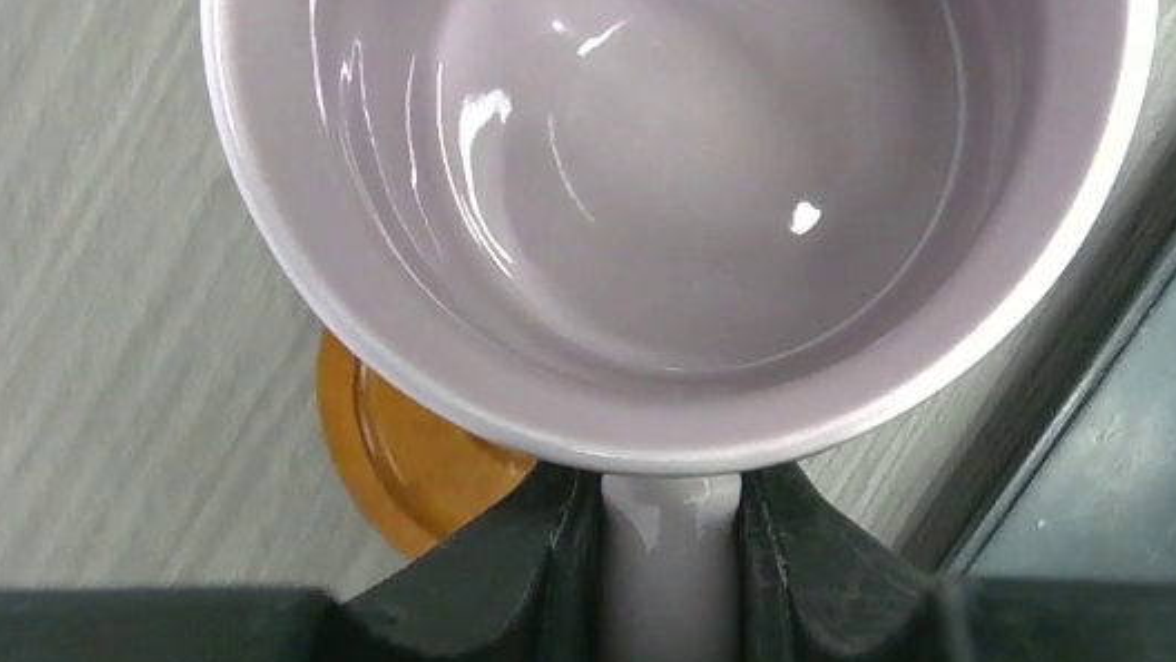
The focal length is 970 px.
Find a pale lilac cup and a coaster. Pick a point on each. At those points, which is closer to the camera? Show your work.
Pale lilac cup: at (680, 47), depth: about 12.5 cm
Coaster: at (424, 473), depth: about 24.5 cm
Compare the depths: 12.5 < 24.5
Closer to the camera: pale lilac cup
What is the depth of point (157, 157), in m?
0.25
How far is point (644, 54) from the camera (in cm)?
12.6
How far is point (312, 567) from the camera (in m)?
0.26
